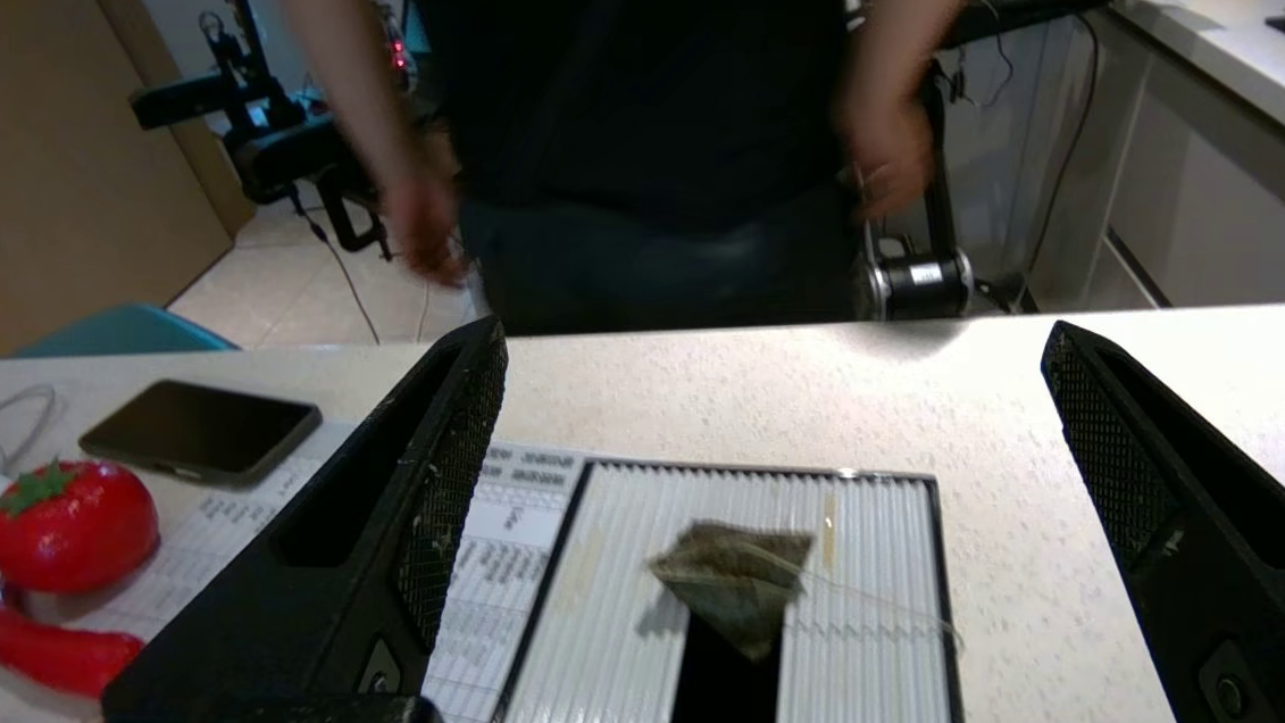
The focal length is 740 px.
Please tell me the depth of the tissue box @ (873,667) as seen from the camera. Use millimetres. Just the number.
218

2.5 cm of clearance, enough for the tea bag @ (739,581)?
No.

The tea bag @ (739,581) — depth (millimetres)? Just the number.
231

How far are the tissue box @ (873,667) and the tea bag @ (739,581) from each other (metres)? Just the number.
0.047

